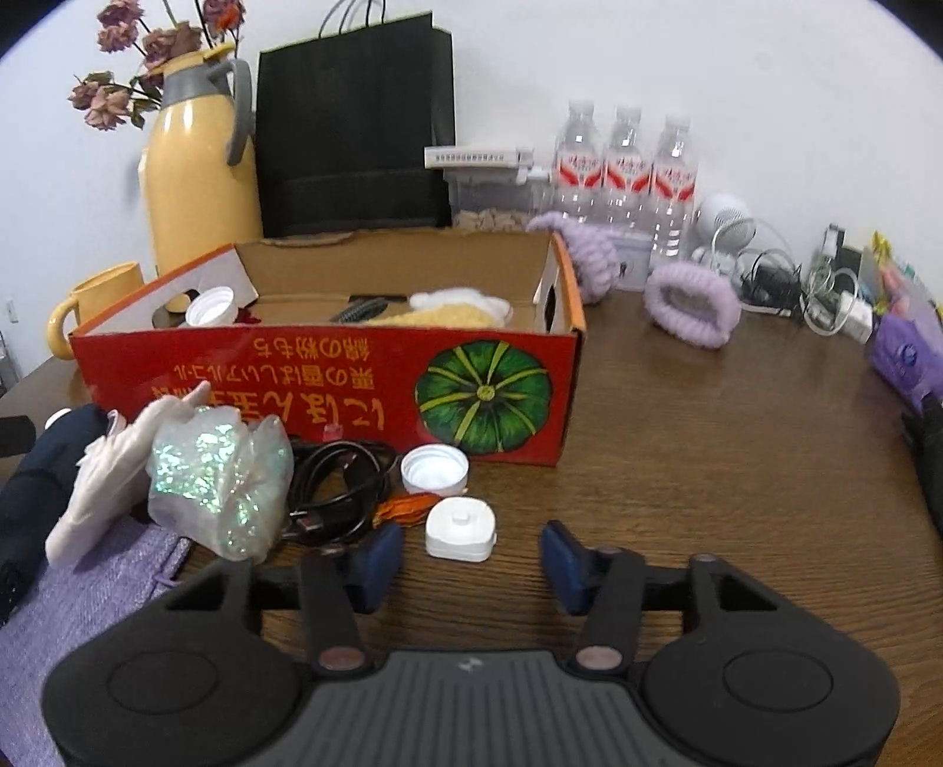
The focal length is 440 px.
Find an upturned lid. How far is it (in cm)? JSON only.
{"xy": [434, 468], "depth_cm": 19.4}
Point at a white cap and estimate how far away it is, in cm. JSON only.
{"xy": [213, 307], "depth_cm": 27.1}
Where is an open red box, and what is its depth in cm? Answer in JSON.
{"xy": [330, 389], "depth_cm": 19.3}
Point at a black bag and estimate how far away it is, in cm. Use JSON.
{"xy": [353, 123], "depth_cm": 41.4}
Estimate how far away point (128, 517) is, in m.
0.16
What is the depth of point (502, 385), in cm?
18.1
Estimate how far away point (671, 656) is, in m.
0.05
